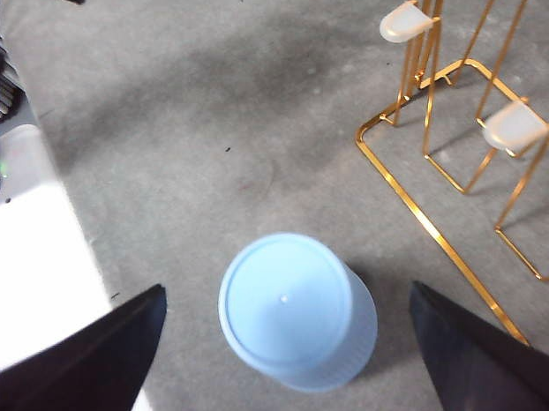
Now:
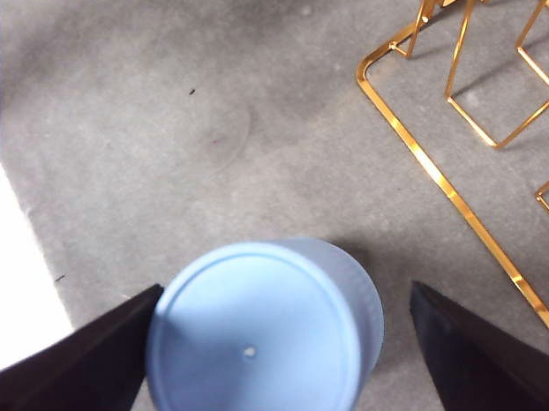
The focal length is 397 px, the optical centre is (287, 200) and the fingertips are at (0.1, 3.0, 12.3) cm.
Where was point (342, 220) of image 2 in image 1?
[346, 248]
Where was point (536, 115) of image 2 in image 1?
[485, 163]
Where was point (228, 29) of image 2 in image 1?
[257, 103]
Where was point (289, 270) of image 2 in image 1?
[306, 250]
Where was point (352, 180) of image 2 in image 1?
[353, 217]
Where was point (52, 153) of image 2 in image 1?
[114, 195]
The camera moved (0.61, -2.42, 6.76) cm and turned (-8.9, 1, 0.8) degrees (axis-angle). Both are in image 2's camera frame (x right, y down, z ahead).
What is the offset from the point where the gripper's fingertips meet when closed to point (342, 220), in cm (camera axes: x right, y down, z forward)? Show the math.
In image 1: (346, 248)
Lens distortion: small
With the camera's turn undone = (346, 248) rotated by (8.9, -1, -0.8) degrees = (339, 185)
Disparity in y = 185 − 220 = -35 px
Pixels from centre = 185 − 200 = -15 px
Depth = (focal length × move down − pixels from centre × move ahead) / disparity = (397 × (-2.42) − (-15) × 6.76) / (-35) = (-960.74 − (-101.4)) / (-35) = -859.34 / (-35) = 24.6 cm
Right of the camera = (x − centre x) × depth / focal length = (342 − 287) × 24.6 / 397 = 3.4 cm
Down from the camera = (y − centre y) × depth / focal length = (220 − 200) × 24.6 / 397 = 1.2 cm
Offset = (right, down, depth) − fingertips = (3.4, 1.2, 24.6) − (0.1, 3.0, 12.3) = (3.3, -1.8, 12.3) cm
Is that point where the fingertips would close? no
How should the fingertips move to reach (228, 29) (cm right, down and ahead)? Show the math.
In image 1: (257, 103)
Lens distortion: small
With the camera's turn undone = (257, 103) rotated by (8.9, -1, -0.8) degrees = (246, 35)
Disparity in x = 246 − 228 = 18 px
Pixels from centre = 246 − 287 = -41 px
Depth = (focal length × move right − pixels from centre × move ahead) / disparity = (397 × 0.61 − (-41) × 6.76) / 18 = (242.17 − (-277.16)) / 18 = 519.33 / 18 = 28.9 cm
Right of the camera = (x − centre x) × depth / focal length = (228 − 287) × 28.9 / 397 = -4.3 cm
Down from the camera = (y − centre y) × depth / focal length = (29 − 200) × 28.9 / 397 = -12.4 cm
Offset = (right, down, depth) − fingertips = (-4.3, -12.4, 28.9) − (0.1, 3.0, 12.3) = (-4.4, -15.4, 16.6) cm
Is that point where the fingertips would close? no
